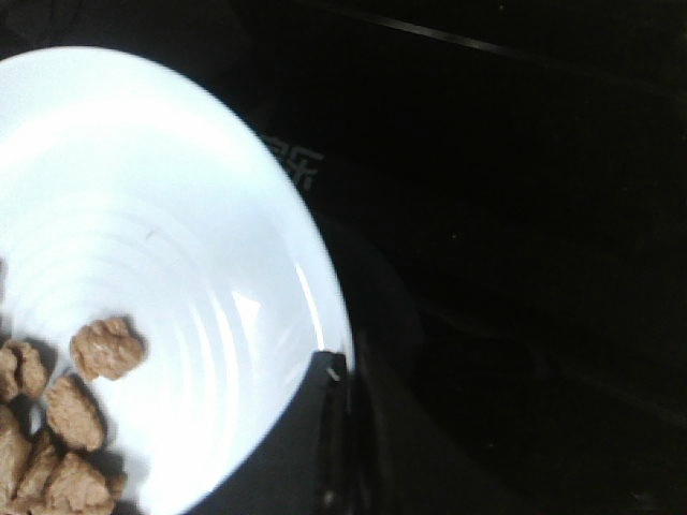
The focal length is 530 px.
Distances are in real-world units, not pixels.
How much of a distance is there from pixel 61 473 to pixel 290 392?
0.220ft

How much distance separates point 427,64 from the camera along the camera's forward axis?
0.192 meters

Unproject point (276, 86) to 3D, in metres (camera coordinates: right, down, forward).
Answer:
(-0.025, -0.063, 0.211)

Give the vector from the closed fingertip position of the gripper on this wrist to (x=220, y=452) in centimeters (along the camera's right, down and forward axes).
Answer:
(-3.3, 2.1, 1.8)

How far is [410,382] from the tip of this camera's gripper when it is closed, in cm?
6.1

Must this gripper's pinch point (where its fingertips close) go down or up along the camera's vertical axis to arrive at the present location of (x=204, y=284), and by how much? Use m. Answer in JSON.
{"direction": "up", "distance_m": 0.022}

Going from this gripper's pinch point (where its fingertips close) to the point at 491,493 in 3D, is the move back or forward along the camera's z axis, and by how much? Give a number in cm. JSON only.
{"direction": "back", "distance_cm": 5.2}

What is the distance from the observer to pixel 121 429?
14.4 centimetres

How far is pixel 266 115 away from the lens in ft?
0.688

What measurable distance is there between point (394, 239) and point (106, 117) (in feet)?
0.320

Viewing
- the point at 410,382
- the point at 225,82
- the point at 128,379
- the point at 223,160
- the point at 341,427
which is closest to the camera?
the point at 341,427

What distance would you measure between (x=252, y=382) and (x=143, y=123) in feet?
0.229

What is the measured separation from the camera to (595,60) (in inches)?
7.03

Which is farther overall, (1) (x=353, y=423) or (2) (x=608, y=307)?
(2) (x=608, y=307)

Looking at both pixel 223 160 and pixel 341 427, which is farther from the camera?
pixel 223 160

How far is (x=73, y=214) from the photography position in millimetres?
150

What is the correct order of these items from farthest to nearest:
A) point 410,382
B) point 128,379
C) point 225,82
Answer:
1. point 225,82
2. point 410,382
3. point 128,379

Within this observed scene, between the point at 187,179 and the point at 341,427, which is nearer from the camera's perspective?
the point at 341,427

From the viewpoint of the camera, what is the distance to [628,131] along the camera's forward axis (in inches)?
6.79

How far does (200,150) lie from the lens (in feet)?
0.420

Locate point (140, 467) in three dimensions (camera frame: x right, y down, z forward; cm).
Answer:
(-5.3, 5.9, 14.1)

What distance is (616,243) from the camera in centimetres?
16.7

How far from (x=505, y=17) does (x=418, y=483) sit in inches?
6.72

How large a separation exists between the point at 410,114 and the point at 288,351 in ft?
0.348

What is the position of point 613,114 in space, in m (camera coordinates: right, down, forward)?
(0.089, -0.043, 0.174)

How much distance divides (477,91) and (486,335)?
84 millimetres

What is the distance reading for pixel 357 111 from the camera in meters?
0.197
